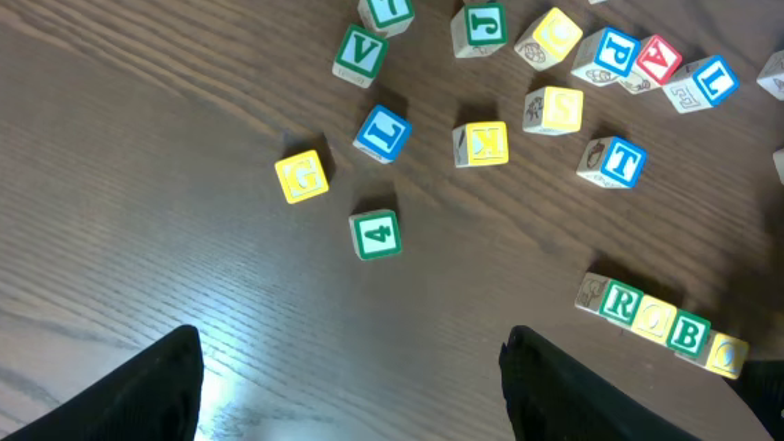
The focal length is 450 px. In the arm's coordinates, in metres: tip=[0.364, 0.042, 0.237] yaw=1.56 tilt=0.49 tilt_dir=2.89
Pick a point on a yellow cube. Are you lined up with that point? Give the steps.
Yellow cube: at (301, 178)
Where the gripper would land: (308, 243)
Error right in the image ≈ -0.006 m
Error up in the image ≈ 0.048 m
Image right, in the arm's axes = (cos(yaw), sin(yaw)) = (cos(1.56), sin(1.56)) = (0.011, 1.000)
Image up, in the arm's axes = (-sin(yaw), cos(yaw)) = (-1.000, 0.011)
Move = error right × image right + error up × image up = -0.006 × (0.011, 1.000) + 0.048 × (-1.000, 0.011) = (-0.048, -0.005) m
New position = tip + move = (0.364, 0.042) + (-0.048, -0.005) = (0.316, 0.037) m
Distance to move = √((-0.048)² + (-0.005)²) = 0.048 m
Lined up (within 0.02 m)? 0.048 ≥ 0.02, so no
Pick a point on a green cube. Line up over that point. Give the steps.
Green cube: at (375, 232)
Where the gripper would land: (308, 243)
Error right in the image ≈ 0.046 m
Error up in the image ≈ 0.010 m
Image right, in the arm's axes = (cos(yaw), sin(yaw)) = (cos(1.56), sin(1.56)) = (0.011, 1.000)
Image up, in the arm's axes = (-sin(yaw), cos(yaw)) = (-1.000, 0.011)
Move = error right × image right + error up × image up = 0.046 × (0.011, 1.000) + 0.010 × (-1.000, 0.011) = (-0.009, 0.046) m
New position = tip + move = (0.364, 0.042) + (-0.009, 0.046) = (0.355, 0.088) m
Distance to move = √((-0.009)² + 0.046²) = 0.047 m
Lined up before moving (within 0.02 m)? 0.047 ≥ 0.02, so no
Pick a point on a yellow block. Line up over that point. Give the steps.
Yellow block: at (656, 314)
Where the gripper would land: (308, 243)
Error right in the image ≈ 0.263 m
Error up in the image ≈ -0.052 m
Image right, in the arm's axes = (cos(yaw), sin(yaw)) = (cos(1.56), sin(1.56)) = (0.011, 1.000)
Image up, in the arm's axes = (-sin(yaw), cos(yaw)) = (-1.000, 0.011)
Move = error right × image right + error up × image up = 0.263 × (0.011, 1.000) + (-0.052) × (-1.000, 0.011) = (0.055, 0.262) m
New position = tip + move = (0.364, 0.042) + (0.055, 0.262) = (0.419, 0.304) m
Distance to move = √(0.055² + 0.262²) = 0.268 m
Lined up before moving (within 0.02 m)? 0.268 ≥ 0.02, so no
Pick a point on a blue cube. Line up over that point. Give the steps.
Blue cube: at (383, 132)
Where the gripper would land: (308, 243)
Error right in the image ≈ 0.051 m
Error up in the image ≈ 0.081 m
Image right, in the arm's axes = (cos(yaw), sin(yaw)) = (cos(1.56), sin(1.56)) = (0.011, 1.000)
Image up, in the arm's axes = (-sin(yaw), cos(yaw)) = (-1.000, 0.011)
Move = error right × image right + error up × image up = 0.051 × (0.011, 1.000) + 0.081 × (-1.000, 0.011) = (-0.080, 0.052) m
New position = tip + move = (0.364, 0.042) + (-0.080, 0.052) = (0.284, 0.094) m
Distance to move = √((-0.080)² + 0.052²) = 0.095 m
Lined up before moving (within 0.02 m)? 0.095 ≥ 0.02, so no
